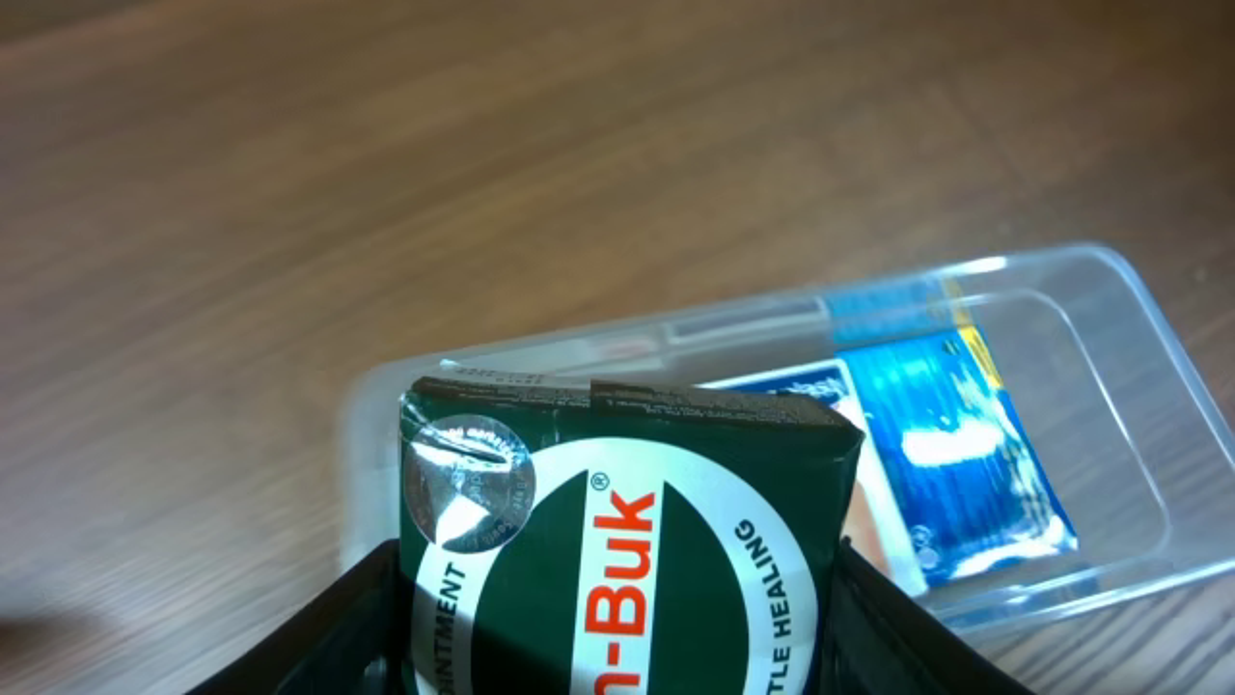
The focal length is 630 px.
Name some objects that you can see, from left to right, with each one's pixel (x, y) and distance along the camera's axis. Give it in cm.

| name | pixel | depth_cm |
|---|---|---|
| blue foil packet | [954, 485] | 27.8 |
| clear plastic container | [1120, 421] | 33.8 |

